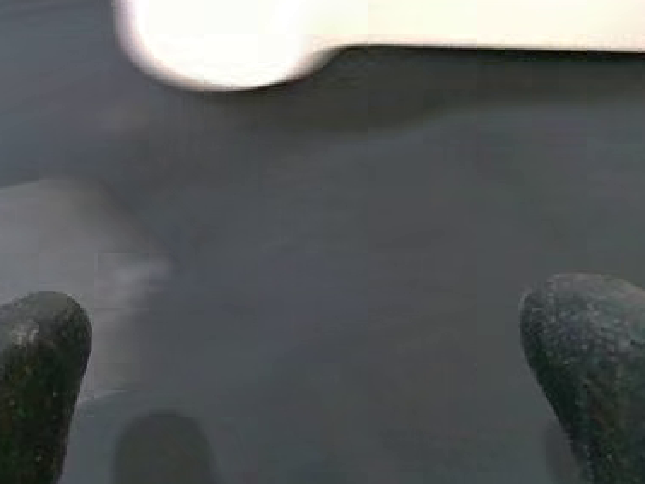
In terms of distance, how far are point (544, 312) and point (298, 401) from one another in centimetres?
6.9

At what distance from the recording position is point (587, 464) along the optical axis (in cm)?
8.9

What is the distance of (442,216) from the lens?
0.604 ft

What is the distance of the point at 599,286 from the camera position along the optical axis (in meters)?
0.093

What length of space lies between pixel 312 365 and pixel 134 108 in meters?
0.088

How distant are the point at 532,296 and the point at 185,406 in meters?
0.077

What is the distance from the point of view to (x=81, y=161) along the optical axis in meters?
0.177

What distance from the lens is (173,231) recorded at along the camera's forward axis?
0.169m

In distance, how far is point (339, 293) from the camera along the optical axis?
6.58 inches

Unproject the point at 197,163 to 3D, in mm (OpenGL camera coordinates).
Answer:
(-33, 21, -182)

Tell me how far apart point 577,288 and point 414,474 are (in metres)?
0.066

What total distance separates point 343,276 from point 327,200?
2.3 cm

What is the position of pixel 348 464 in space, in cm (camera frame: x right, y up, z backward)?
(0.5, -4.5, -14.5)

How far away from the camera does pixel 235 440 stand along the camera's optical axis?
14.3cm

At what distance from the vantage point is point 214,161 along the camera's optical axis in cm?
18.3

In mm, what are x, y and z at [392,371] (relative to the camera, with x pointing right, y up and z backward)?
(15, -29, -157)

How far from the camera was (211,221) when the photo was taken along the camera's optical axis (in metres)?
0.173
